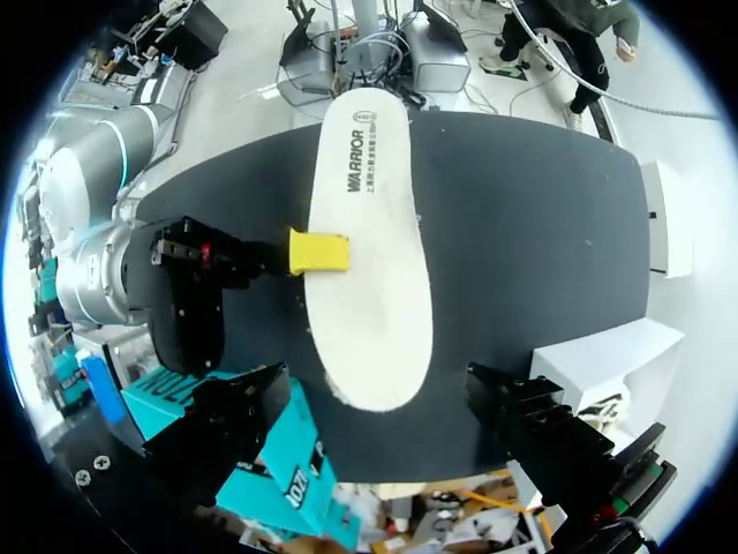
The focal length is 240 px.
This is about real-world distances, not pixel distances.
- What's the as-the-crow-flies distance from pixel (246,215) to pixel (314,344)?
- 22.7 cm
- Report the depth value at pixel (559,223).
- 29.5 cm
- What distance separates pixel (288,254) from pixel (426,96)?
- 111.6 cm
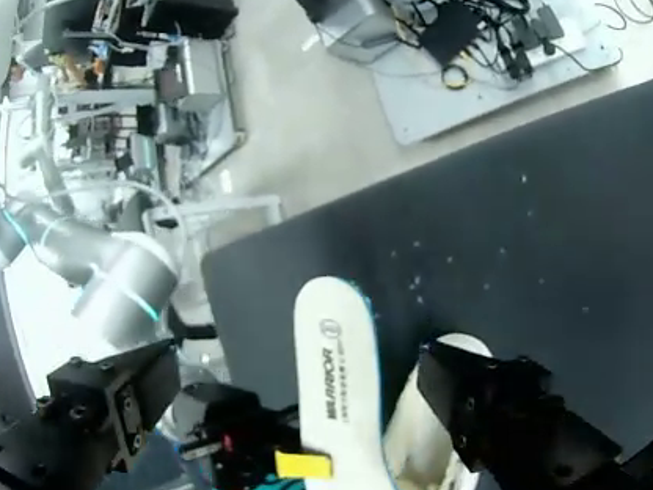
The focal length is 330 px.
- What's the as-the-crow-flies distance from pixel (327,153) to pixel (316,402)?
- 129.1 cm
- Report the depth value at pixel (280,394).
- 56.7 cm
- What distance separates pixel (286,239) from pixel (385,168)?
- 82.7 cm
